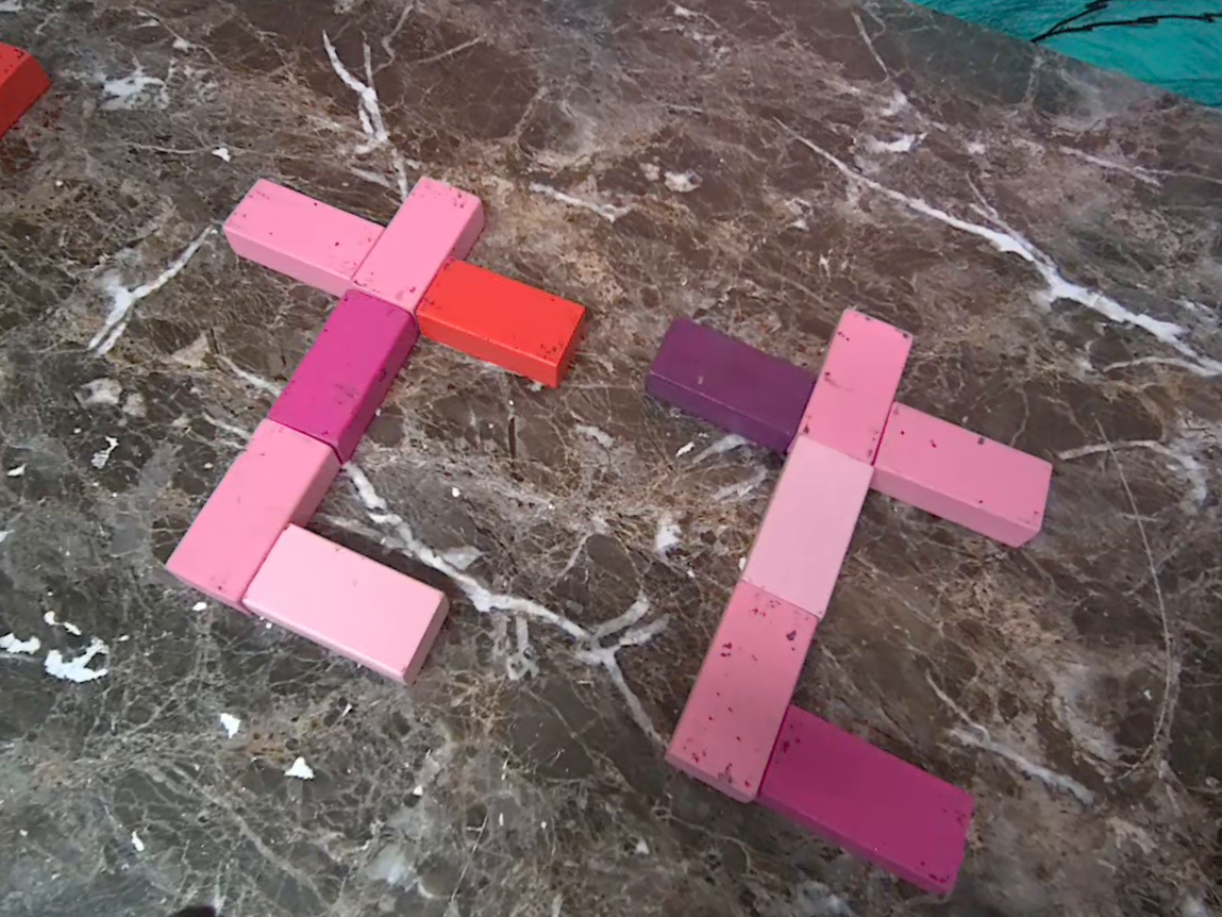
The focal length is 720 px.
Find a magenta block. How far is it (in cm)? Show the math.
Pixel: (840, 786)
Endpoints: (845, 849), (892, 755)
Apparent size = √((892 - 845)² + (849 - 755)²) = 105 px
Physical size ≈ 3.1 cm
Distance = focal length · physical size / apparent size = 720 · 3.1 / 105 = 21.3 cm
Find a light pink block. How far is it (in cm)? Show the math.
Pixel: (273, 484)
Endpoints: (217, 487), (281, 531)
Apparent size = √((281 - 217)² + (531 - 487)²) = 78 px
Physical size ≈ 2.8 cm
Distance = focal length · physical size / apparent size = 720 · 2.8 / 78 = 25.8 cm
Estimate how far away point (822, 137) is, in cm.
34.0
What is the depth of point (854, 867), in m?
0.224
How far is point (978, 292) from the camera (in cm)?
30.9
